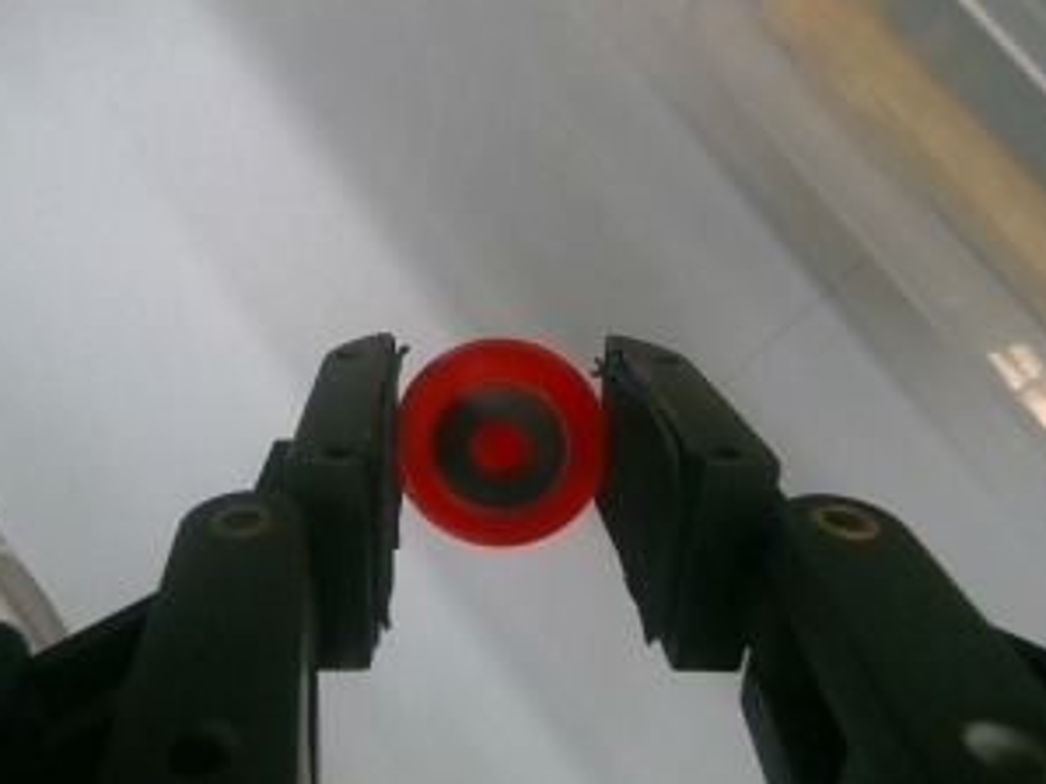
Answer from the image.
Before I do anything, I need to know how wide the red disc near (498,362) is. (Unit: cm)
Something like 2.4cm.
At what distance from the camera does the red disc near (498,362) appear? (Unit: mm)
Maybe 87mm.
